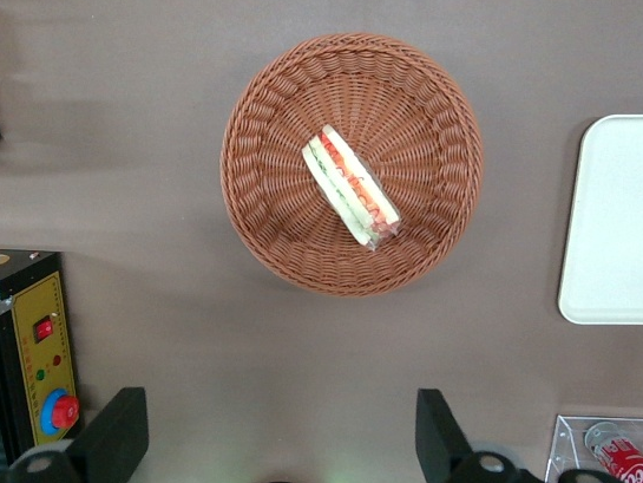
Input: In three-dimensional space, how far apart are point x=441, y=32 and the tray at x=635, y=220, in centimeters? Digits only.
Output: 33
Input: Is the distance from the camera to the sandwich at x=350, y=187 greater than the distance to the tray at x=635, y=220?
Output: Nope.
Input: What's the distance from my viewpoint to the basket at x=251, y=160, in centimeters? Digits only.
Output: 54
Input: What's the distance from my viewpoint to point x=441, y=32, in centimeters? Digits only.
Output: 52
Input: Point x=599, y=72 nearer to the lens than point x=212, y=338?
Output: Yep.
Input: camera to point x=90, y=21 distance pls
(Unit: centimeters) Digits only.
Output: 53
